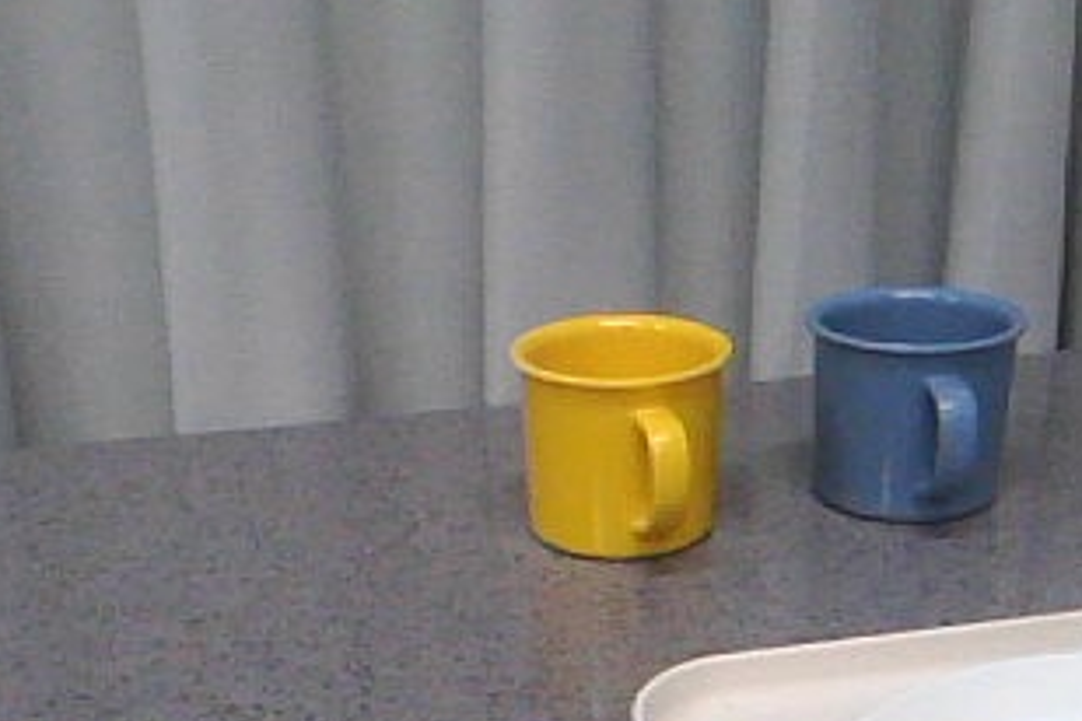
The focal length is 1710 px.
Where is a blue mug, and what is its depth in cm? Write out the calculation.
Position in the image: (912, 362)
Edge pixels: (817, 404), (1006, 404)
Size in the image = 1006 - 817 = 189 px
Real size ≈ 6.5 cm
Depth = focal length · real size / size in the image = 1710 · 6.5 / 189 = 58.8 cm
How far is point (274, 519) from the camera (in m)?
0.641
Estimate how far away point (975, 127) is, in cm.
74.7
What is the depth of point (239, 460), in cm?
70.1
